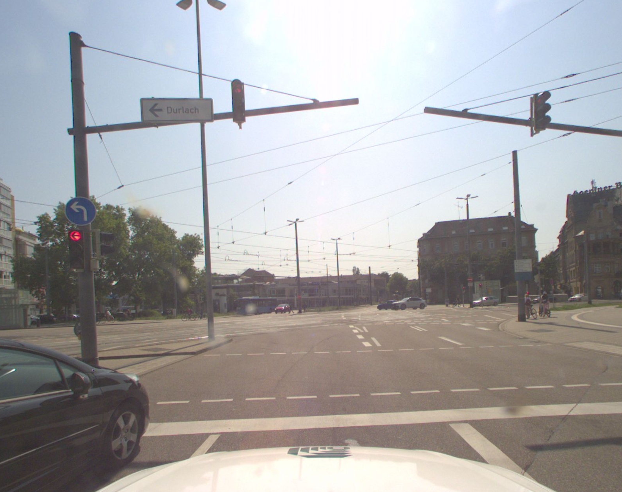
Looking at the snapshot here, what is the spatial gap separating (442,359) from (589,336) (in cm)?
795

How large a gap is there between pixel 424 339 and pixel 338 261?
209 feet

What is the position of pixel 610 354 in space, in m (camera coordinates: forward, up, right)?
(10.09, -2.94, 8.25)

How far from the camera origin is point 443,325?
22036 millimetres

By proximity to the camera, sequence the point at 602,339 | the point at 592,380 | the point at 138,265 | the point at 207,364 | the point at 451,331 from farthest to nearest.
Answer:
the point at 138,265 → the point at 451,331 → the point at 602,339 → the point at 207,364 → the point at 592,380

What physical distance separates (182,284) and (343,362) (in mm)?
69197

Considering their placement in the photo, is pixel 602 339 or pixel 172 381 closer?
pixel 172 381

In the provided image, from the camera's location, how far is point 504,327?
63.8ft

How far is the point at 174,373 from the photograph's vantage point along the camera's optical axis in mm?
8516

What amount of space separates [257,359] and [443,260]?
74.4 metres

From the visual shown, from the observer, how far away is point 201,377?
7.88 meters

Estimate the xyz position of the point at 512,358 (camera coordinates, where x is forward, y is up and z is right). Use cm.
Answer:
(953, -288, 524)

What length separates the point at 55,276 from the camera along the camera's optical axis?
5476cm

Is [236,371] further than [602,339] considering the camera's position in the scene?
No

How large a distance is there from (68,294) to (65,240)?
10509 millimetres

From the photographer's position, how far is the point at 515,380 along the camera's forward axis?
6905 mm

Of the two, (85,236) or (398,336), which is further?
(85,236)

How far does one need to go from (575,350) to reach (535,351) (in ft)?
4.21

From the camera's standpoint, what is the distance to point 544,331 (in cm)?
1636

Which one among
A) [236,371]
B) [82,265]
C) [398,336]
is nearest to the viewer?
[236,371]

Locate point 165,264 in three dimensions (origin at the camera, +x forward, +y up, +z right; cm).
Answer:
(6817, -341, -2586)

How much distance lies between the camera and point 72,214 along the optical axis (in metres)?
8.19

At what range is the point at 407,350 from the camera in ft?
38.3
